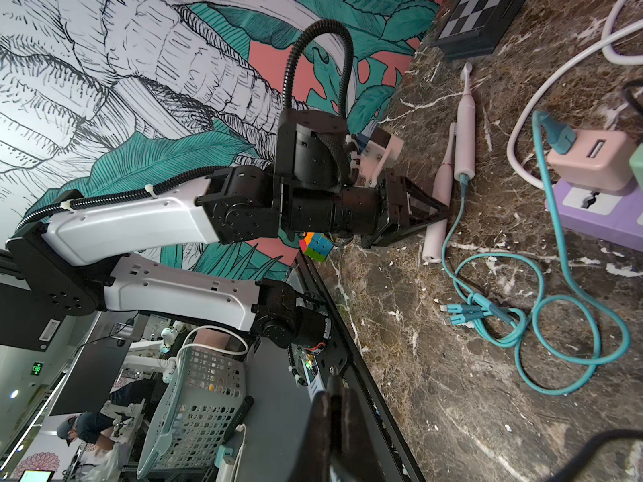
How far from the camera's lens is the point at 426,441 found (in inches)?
10.75

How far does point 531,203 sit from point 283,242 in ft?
1.941

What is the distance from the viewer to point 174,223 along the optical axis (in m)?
0.295

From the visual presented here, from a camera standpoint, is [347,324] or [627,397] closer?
[627,397]

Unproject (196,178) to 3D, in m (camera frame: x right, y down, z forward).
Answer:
(-0.144, -0.067, 0.321)

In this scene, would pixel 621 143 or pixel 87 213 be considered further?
pixel 87 213

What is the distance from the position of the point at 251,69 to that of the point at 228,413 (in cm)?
75.4

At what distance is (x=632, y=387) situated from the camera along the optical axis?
17.1 cm

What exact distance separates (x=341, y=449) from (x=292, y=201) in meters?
0.252

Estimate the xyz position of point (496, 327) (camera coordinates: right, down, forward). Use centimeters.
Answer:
(17.3, 7.9, 25.8)

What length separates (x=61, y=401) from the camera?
2.438 feet

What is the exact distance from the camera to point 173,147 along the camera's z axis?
23.98 inches

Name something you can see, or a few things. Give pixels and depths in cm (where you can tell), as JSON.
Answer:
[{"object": "colour cube", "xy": [316, 244], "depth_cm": 60.4}, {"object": "pink adapter", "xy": [589, 161], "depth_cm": 17.7}, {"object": "teal cable", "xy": [492, 311]}]

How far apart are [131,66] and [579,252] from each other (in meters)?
0.740

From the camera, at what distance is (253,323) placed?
16.51 inches

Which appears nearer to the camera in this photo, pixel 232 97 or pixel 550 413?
pixel 550 413

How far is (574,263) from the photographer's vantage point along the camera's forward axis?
224 millimetres

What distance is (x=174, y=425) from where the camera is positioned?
627 millimetres
